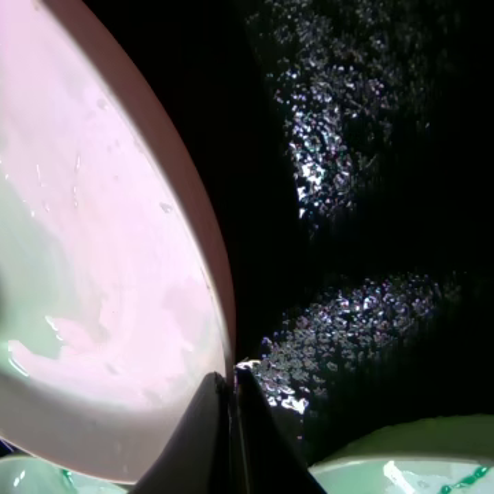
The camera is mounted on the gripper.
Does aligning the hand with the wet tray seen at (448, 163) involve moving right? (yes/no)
Yes
